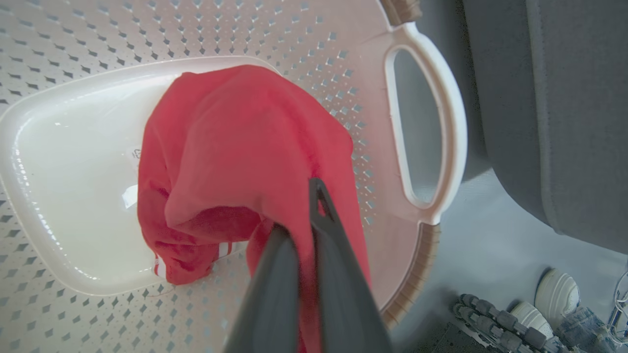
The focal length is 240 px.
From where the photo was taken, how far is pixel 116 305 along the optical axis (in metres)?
0.20

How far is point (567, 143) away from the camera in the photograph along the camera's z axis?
21.6 centimetres

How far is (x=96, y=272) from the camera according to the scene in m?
0.20

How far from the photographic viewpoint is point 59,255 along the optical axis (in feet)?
0.63

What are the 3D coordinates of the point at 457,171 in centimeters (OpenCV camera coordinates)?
(7.0, 0.1, 11.5)

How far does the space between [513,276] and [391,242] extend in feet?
1.98

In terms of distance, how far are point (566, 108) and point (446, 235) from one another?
251mm

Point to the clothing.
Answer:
(245,132)

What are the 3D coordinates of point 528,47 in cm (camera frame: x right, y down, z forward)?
(20.1, -11.5, 21.5)

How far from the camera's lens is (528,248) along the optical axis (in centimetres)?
55.1

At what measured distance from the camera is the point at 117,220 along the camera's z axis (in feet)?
0.68

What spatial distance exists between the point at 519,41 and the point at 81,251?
1.466 ft

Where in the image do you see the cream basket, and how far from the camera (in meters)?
[444, 103], 0.109 meters

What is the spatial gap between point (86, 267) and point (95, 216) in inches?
1.86

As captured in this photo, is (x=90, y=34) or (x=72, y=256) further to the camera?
(x=72, y=256)

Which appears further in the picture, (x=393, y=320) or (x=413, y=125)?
(x=413, y=125)

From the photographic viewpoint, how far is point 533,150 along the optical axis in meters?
0.25

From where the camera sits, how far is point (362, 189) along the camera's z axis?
0.582 ft
